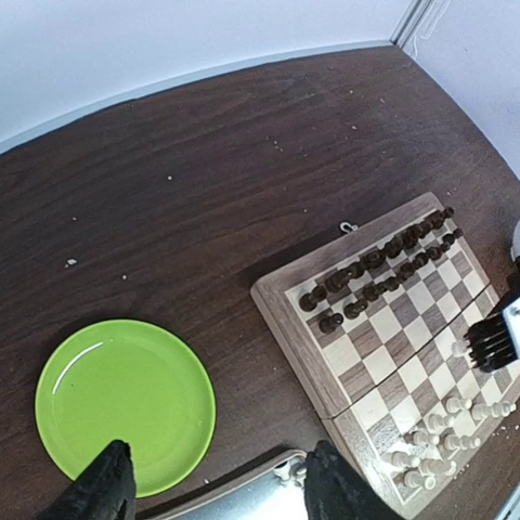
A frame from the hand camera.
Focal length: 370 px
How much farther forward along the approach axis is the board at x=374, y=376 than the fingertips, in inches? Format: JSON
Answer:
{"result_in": 7}
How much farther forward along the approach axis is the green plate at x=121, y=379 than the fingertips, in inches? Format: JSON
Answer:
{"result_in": 7}
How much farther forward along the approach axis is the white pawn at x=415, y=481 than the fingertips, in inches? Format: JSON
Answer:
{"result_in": 4}
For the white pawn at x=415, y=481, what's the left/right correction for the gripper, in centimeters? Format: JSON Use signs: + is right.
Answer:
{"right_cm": 19}
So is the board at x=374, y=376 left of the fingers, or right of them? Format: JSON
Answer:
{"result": "right"}
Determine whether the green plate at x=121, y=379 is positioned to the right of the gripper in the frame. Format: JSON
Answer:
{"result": false}
